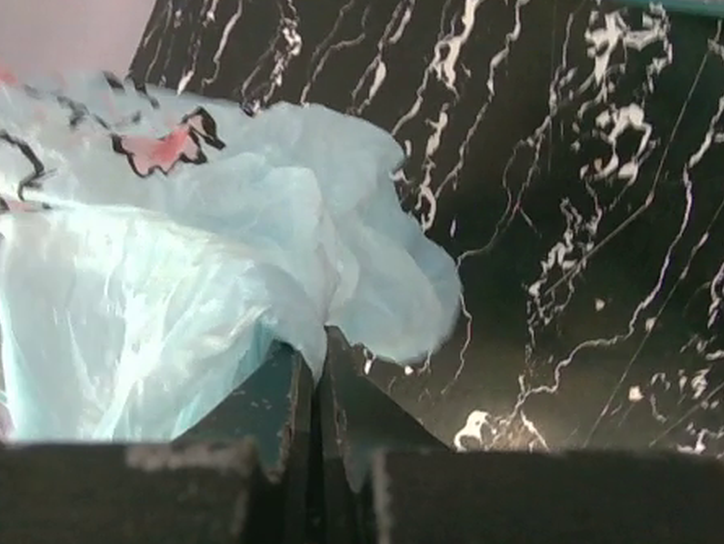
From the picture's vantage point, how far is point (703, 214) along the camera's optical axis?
1.066ft

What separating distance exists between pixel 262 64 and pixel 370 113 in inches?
5.50

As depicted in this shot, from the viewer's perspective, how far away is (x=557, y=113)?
0.378m

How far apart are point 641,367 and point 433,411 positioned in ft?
0.410

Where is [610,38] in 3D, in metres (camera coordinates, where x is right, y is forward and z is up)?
(0.141, 0.364, 0.133)

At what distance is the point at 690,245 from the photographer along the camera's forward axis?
1.072 feet

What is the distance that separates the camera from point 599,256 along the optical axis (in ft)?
1.157

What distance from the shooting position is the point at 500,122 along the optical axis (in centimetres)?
40.0

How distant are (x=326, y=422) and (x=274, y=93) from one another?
1.568ft

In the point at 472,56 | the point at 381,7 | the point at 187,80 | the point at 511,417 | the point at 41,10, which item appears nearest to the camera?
the point at 511,417

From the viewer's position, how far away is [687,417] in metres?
0.318

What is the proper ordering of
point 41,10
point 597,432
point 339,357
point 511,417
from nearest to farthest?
1. point 339,357
2. point 597,432
3. point 511,417
4. point 41,10

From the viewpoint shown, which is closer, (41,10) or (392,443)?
(392,443)

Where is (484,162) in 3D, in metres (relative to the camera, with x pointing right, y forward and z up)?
(0.076, 0.402, 0.069)

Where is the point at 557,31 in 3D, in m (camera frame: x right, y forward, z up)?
(0.117, 0.384, 0.144)

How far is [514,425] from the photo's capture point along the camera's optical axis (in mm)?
368

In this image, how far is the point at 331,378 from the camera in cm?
10.5

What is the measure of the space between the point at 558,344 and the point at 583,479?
0.341 m

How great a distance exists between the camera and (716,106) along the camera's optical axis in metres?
0.328

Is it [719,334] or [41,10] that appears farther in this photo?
[41,10]

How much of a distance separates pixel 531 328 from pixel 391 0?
0.860 ft

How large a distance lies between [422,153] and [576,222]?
0.384 feet
